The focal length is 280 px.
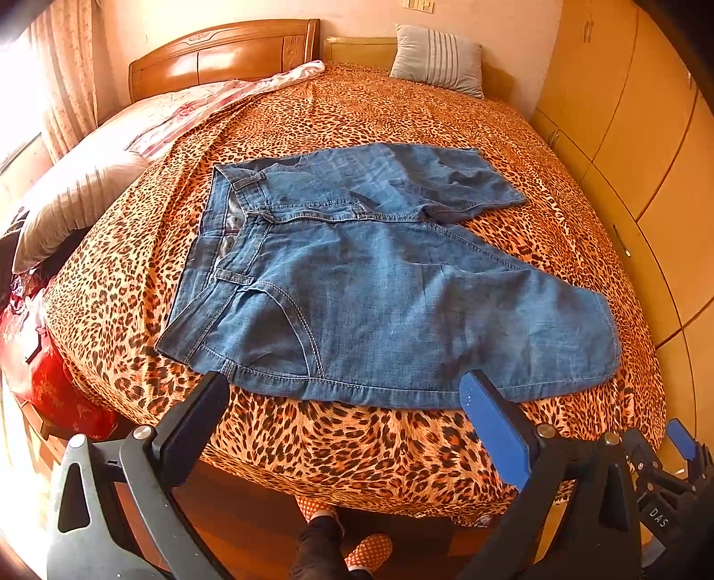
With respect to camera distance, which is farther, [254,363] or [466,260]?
[466,260]

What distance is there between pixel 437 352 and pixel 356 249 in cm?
16.2

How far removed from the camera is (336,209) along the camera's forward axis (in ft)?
1.227

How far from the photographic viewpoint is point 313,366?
0.250 meters

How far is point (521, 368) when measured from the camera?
266 mm

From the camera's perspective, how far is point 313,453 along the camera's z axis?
216 millimetres

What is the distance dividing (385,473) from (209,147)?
64.8cm

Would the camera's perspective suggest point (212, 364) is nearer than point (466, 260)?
Yes

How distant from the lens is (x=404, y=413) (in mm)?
242

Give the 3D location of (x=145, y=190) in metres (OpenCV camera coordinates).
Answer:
(-0.406, -0.210, 0.413)

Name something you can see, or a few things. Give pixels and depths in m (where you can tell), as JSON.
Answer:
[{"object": "leopard-print bedspread", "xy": [357, 112], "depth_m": 0.645}, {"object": "red bag", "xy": [45, 379]}, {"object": "headboard", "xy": [223, 58]}]

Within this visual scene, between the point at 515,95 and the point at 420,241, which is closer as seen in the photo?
the point at 420,241

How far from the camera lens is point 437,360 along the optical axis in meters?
0.260

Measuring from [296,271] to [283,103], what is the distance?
2.243 ft

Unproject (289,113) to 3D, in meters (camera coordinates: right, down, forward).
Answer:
(-0.155, -0.488, 0.614)

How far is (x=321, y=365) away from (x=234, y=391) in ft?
0.299

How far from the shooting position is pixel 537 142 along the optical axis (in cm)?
75.9

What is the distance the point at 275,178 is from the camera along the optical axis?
0.398 metres
